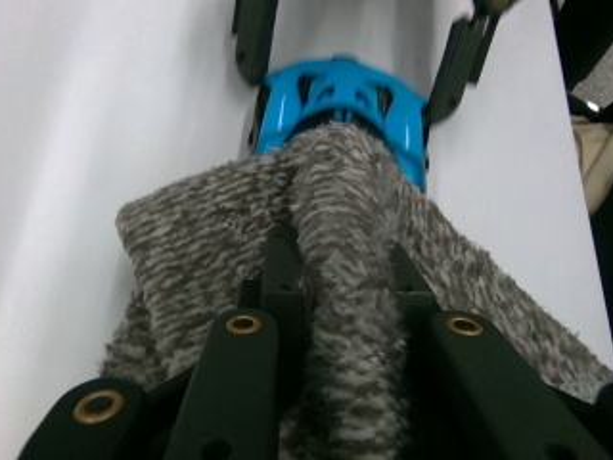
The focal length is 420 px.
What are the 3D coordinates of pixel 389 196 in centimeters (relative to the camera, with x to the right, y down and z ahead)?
(2.1, -0.8, 10.4)

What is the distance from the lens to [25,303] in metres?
0.15

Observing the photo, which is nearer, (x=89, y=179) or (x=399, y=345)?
(x=399, y=345)

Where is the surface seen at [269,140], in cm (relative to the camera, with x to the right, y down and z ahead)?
(-1.4, -3.3, 15.3)

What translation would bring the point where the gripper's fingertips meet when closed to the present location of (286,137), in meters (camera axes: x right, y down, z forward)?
(-0.013, -0.042, 0.041)

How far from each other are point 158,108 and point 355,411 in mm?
155

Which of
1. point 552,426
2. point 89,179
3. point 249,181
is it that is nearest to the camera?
point 552,426

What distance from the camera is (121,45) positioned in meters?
0.18

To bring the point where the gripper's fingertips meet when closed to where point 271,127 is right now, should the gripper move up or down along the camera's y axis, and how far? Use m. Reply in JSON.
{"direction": "up", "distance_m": 0.046}

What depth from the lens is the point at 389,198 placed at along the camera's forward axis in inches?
4.07

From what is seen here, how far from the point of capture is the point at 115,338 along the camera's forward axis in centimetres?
13.5

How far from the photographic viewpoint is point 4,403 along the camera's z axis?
13.7 cm

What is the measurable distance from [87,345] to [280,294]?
0.341ft

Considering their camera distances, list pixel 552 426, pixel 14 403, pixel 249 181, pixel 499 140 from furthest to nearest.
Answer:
pixel 499 140, pixel 14 403, pixel 249 181, pixel 552 426

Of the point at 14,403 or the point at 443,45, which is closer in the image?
the point at 14,403

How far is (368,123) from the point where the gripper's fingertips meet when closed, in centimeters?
6.8

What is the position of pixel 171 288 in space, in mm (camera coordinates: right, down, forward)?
(-33, 14, 101)

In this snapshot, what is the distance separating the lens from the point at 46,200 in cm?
16.0

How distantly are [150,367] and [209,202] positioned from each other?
0.05 m

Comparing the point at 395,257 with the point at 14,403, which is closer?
the point at 395,257

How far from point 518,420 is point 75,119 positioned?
187mm

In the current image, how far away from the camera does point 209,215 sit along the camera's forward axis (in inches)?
4.49

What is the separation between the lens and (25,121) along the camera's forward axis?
17.0 cm

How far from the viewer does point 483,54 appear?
0.16m

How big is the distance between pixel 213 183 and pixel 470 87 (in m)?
0.14

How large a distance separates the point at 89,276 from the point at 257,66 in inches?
4.15

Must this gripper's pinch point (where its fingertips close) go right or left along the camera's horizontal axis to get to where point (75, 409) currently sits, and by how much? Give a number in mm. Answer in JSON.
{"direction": "left", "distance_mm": 37}
